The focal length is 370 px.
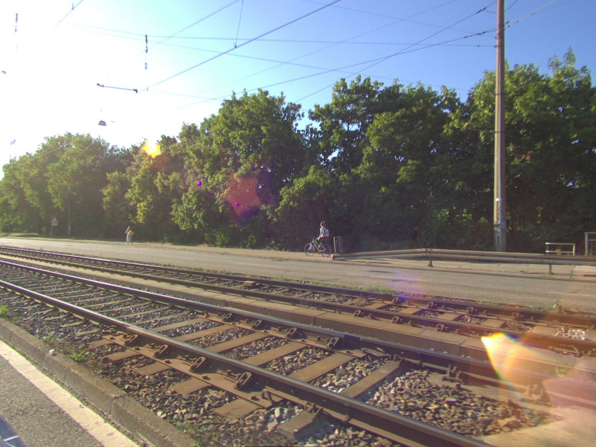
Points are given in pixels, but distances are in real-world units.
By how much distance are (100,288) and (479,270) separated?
13.9 metres

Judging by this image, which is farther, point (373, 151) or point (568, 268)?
point (373, 151)

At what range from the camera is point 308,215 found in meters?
23.6

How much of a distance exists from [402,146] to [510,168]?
219 inches

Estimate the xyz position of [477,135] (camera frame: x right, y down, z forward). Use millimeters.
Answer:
(9281, -4433, 19871)

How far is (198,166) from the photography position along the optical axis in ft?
106

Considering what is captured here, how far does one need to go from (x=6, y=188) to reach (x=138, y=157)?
1350 inches

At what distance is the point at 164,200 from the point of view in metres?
38.6

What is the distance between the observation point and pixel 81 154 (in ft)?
181

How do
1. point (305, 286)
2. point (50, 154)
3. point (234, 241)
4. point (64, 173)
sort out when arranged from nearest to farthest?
point (305, 286) < point (234, 241) < point (64, 173) < point (50, 154)

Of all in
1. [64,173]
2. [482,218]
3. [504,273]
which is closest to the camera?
[504,273]

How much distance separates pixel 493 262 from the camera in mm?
14214

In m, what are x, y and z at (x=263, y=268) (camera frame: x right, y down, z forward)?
(-1.70, 2.10, 17.96)

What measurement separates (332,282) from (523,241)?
11.0m

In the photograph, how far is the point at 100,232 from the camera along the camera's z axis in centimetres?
5099

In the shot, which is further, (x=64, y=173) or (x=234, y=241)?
(x=64, y=173)

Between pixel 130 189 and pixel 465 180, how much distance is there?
127 ft

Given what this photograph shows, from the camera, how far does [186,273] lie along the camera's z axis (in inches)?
560

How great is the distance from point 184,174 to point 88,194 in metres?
21.3

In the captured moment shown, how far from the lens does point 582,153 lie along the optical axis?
18.3 metres

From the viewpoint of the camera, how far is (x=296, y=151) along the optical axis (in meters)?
27.7

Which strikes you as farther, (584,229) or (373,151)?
(373,151)

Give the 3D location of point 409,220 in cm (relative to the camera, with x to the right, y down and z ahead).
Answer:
(599, -17, 2056)
